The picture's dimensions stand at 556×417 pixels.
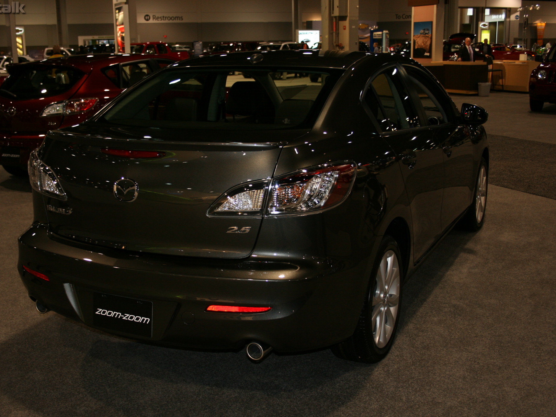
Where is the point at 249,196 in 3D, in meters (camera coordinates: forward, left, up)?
(2.29, 0.11, 0.05)

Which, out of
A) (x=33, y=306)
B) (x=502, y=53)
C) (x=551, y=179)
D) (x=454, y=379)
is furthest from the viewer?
(x=502, y=53)

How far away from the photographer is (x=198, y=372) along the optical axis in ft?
9.81

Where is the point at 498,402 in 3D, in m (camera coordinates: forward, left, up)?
(2.67, -1.00, -0.88)

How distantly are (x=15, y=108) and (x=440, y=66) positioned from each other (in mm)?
16942

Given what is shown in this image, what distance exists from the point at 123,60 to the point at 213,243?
6159mm

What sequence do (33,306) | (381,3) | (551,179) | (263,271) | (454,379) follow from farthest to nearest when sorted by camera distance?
(381,3) > (551,179) > (33,306) > (454,379) > (263,271)

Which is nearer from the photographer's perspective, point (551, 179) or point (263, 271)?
point (263, 271)

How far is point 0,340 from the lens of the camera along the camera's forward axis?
3326 mm

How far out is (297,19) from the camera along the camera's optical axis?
50.1 metres

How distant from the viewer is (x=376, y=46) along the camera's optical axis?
4171cm

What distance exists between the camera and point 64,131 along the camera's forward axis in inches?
111

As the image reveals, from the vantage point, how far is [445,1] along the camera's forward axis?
23749 millimetres

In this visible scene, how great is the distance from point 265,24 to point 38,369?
56646 millimetres

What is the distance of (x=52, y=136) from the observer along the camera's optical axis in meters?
2.80

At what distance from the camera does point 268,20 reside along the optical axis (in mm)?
56494

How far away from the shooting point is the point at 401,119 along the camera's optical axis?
337cm

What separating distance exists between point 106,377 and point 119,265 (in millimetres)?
824

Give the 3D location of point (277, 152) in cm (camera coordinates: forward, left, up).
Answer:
(233, 0, 22)

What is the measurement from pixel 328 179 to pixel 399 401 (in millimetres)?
1111

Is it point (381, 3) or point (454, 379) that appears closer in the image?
point (454, 379)

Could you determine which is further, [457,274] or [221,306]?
[457,274]

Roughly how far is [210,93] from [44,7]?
57303 millimetres
